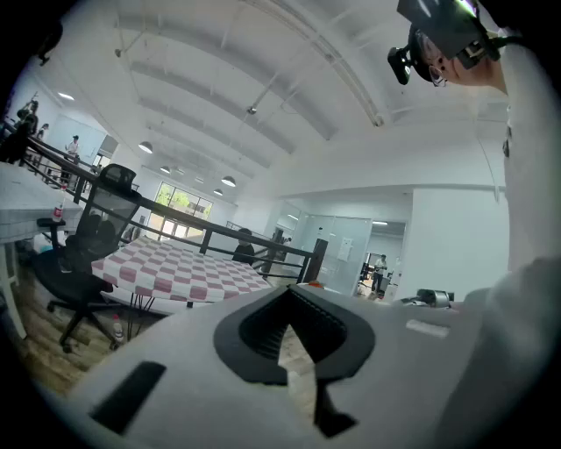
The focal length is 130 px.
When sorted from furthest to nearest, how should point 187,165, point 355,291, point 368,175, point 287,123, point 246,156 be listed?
point 187,165, point 246,156, point 355,291, point 287,123, point 368,175

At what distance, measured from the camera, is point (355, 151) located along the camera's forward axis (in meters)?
2.240

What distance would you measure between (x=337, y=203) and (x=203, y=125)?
17.952ft

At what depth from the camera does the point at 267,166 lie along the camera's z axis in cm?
513.4

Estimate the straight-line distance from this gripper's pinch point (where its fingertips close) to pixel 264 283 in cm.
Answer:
99.9

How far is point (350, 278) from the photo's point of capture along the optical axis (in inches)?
138.33

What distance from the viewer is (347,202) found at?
4305mm

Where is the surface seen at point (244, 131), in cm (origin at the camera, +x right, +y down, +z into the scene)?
(-124.5, -288.7, 357.9)

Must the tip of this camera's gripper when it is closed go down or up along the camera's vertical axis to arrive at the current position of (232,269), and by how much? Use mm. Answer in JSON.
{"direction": "down", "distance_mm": 340}

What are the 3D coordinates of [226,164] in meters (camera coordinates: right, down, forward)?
(-2.474, -2.508, 5.118)

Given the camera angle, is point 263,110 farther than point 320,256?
Yes

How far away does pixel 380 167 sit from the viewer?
1755mm

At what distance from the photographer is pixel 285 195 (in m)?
3.746

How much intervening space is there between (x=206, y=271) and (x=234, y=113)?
13.111 feet

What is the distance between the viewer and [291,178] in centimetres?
367.0

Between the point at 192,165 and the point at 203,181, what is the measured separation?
0.978 meters

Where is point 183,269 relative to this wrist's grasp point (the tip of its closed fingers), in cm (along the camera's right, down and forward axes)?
(-64.3, 23.8, 58.2)

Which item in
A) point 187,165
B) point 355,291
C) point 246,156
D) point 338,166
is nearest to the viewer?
point 338,166

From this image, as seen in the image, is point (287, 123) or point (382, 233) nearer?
point (287, 123)

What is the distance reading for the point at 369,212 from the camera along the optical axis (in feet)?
12.135

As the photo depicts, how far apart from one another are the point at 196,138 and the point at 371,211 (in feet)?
21.826

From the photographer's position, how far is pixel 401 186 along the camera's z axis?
1446 millimetres

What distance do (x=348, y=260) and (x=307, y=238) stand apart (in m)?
1.890

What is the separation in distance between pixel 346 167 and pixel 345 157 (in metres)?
0.268

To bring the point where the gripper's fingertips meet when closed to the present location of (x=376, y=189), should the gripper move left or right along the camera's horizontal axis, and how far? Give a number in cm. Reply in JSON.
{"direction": "right", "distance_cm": 147.4}

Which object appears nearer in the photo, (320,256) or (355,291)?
(320,256)

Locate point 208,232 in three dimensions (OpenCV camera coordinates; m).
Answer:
(-0.766, 0.095, 1.221)
